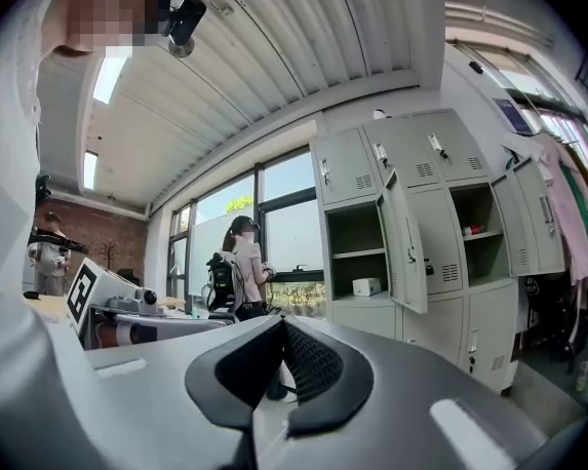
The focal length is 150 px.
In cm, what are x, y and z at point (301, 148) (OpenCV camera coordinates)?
(9.8, -108.2, 179.4)

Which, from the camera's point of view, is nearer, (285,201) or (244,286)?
(244,286)

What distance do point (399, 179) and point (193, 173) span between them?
276.0cm

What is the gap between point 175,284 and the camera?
2.69 m

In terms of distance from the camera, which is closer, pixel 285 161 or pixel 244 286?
pixel 244 286

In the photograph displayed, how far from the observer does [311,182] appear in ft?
5.43

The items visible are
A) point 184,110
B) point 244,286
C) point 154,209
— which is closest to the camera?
point 244,286

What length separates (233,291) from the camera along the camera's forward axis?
99.2cm

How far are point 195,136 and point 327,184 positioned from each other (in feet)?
6.84

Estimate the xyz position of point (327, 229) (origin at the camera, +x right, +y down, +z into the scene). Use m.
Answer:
(0.160, -0.026, 0.724)

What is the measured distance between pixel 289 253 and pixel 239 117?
1748mm

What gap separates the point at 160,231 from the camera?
109.31 inches

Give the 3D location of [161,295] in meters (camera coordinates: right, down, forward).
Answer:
(-2.835, 1.300, 2.564)

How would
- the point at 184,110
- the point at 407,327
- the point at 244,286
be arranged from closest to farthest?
1. the point at 407,327
2. the point at 244,286
3. the point at 184,110

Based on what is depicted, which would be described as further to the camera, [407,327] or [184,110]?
[184,110]

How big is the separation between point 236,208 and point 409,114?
2150mm

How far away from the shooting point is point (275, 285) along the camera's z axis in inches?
65.09

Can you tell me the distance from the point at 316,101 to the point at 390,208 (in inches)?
60.95

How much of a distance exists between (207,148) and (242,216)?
4.949 ft

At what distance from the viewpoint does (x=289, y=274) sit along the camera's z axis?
1557 mm

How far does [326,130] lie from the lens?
52.51 inches

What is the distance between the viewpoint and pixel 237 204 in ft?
7.10

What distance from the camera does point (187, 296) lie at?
2.28 metres
